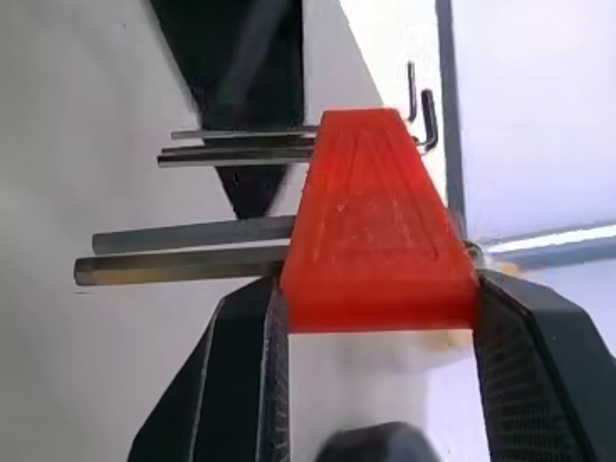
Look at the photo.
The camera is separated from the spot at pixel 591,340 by 7.3 centimetres.
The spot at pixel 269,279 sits 9.5 centimetres from the camera.
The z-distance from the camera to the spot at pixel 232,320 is 8.1 centimetres.
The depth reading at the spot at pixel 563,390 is 6.6 centimetres.
